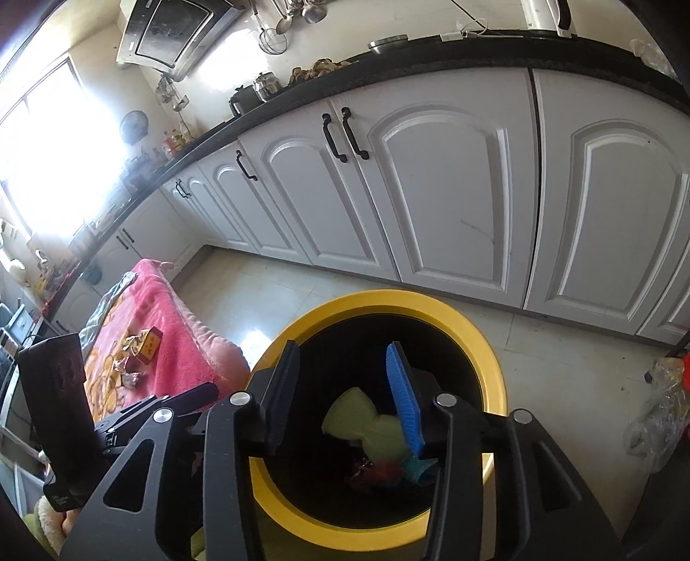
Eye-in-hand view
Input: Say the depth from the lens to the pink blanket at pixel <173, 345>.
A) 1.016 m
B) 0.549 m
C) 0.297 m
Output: C) 0.297 m
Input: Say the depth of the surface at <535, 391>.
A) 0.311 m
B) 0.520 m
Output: B) 0.520 m
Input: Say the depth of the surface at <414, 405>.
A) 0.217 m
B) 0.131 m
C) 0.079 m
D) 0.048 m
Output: C) 0.079 m
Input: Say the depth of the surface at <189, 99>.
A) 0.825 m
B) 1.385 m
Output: B) 1.385 m
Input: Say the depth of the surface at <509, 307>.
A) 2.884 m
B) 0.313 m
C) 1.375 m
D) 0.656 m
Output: D) 0.656 m
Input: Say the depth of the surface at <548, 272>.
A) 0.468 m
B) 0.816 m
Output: A) 0.468 m
